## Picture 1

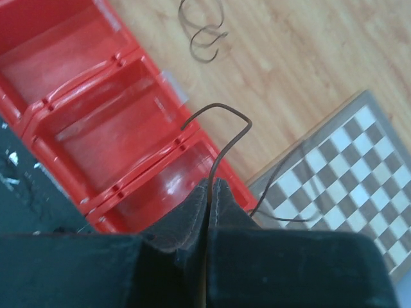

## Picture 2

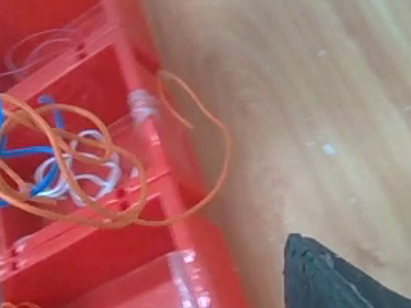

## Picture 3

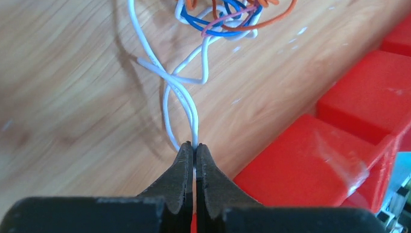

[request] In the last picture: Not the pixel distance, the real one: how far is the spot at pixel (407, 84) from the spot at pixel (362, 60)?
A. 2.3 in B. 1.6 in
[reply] A. 2.3 in
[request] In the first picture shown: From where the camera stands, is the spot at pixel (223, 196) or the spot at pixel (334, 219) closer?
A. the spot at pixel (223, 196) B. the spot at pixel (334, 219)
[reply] A. the spot at pixel (223, 196)
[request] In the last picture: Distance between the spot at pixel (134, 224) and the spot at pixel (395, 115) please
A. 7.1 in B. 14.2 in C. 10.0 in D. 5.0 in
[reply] C. 10.0 in
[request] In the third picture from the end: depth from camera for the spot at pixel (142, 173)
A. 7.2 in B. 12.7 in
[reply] B. 12.7 in
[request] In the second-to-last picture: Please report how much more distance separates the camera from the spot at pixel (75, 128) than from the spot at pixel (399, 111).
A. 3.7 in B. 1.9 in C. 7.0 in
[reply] A. 3.7 in
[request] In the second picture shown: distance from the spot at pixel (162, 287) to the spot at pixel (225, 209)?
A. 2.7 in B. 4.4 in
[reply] A. 2.7 in
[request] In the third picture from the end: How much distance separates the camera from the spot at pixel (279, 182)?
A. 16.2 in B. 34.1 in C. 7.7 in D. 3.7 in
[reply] A. 16.2 in
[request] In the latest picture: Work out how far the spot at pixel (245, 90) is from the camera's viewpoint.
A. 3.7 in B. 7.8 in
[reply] B. 7.8 in
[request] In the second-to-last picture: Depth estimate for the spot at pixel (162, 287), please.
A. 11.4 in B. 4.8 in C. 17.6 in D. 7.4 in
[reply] C. 17.6 in
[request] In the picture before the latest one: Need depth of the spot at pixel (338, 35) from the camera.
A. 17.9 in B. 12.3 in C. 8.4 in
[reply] A. 17.9 in
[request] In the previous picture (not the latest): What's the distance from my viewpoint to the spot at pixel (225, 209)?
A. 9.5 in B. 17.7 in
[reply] B. 17.7 in
